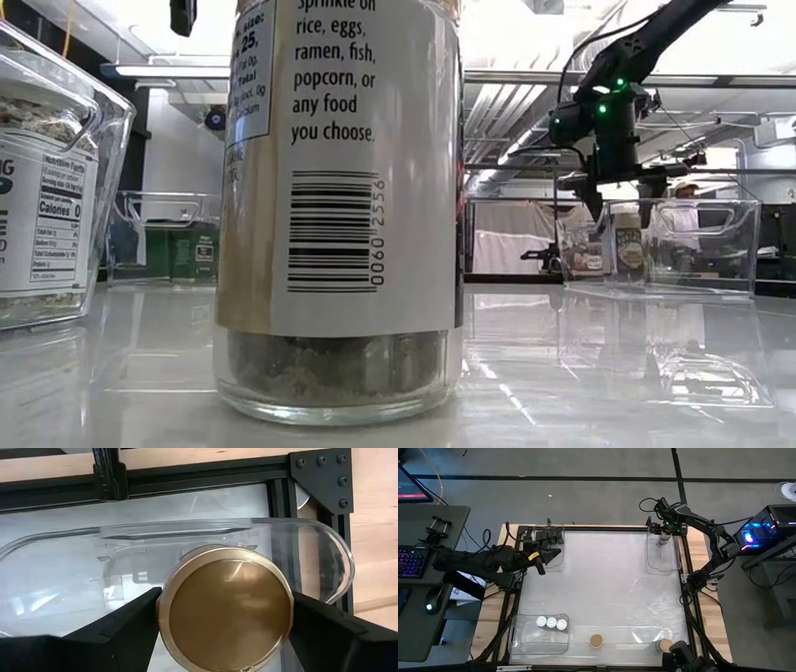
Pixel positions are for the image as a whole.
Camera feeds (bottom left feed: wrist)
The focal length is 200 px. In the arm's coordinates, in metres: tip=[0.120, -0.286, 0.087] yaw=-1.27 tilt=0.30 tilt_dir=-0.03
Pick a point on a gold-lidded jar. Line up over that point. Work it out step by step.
Gold-lidded jar: pixel (225, 615)
Going straight down, the gripper lands at: (220, 595)
Error right in the picture ≈ -0.003 m
Error up in the picture ≈ -0.002 m
Picture right, in the arm's axes = (cos(yaw), sin(yaw)) = (cos(-1.27), sin(-1.27)) = (0.296, -0.955)
Picture up, in the arm's axes = (-sin(yaw), cos(yaw)) = (0.955, 0.296)
Move = error right × picture right + error up × picture up = -0.003 × (0.296, -0.955) + (-0.002) × (0.955, 0.296) = (-0.003, 0.002) m
Goal = tip + move = (0.120, -0.286) + (-0.003, 0.002) = (0.117, -0.284) m
Length of the move = √((-0.003)² + 0.002²) = 0.004 m
Lined up to begin with (within 0.02 m)? 0.004 < 0.02, so yes
